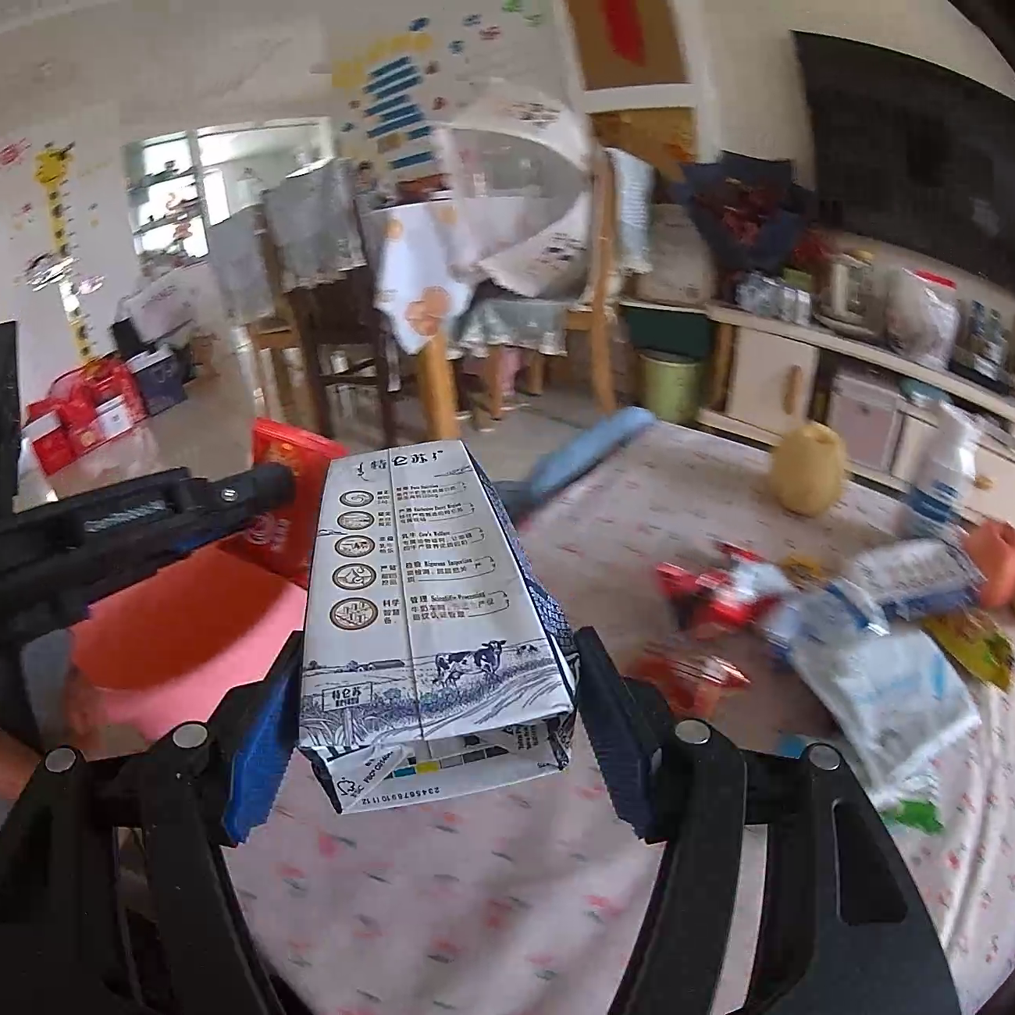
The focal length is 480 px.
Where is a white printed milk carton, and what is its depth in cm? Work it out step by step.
Pixel: (429, 602)
Opposite edges: (304, 643), (548, 601)
Size in the image = √((548 − 304)² + (643 − 601)²) = 248 px
Actual size ≈ 5.7 cm
Depth = focal length × actual size ÷ size in the image = 480 × 5.7 ÷ 248 = 11.0 cm
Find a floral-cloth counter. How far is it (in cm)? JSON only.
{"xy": [484, 899], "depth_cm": 16.0}
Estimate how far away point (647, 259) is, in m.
1.269
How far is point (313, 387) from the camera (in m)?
1.620
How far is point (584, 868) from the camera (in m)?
0.165
